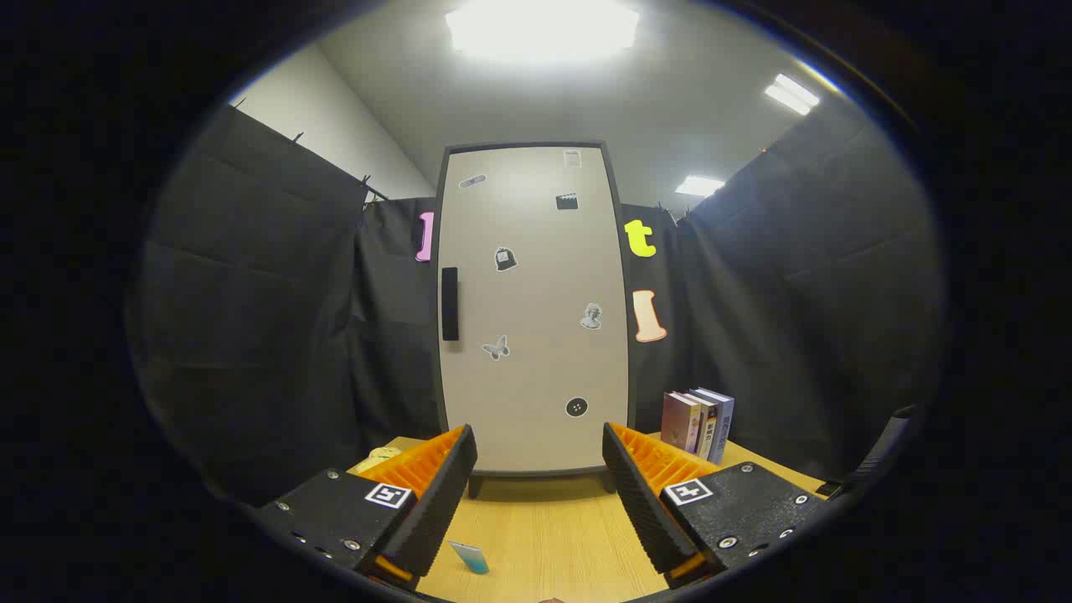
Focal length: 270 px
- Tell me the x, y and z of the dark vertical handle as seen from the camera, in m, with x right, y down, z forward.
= (-0.162, -0.018, 0.458)
